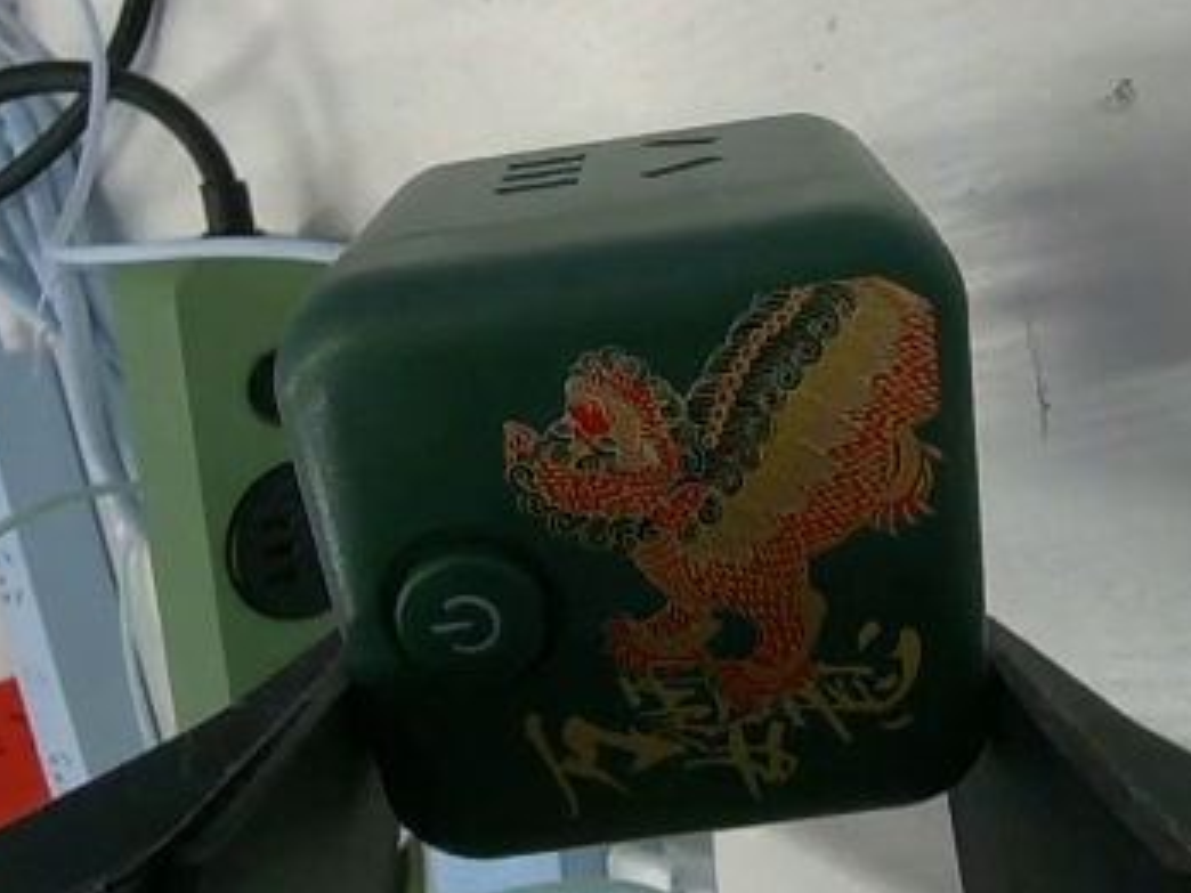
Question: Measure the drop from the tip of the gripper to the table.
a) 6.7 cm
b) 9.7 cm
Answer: a

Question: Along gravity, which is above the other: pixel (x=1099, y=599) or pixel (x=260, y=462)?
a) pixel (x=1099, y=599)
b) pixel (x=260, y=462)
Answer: b

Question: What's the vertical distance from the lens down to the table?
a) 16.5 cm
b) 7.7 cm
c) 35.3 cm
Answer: a

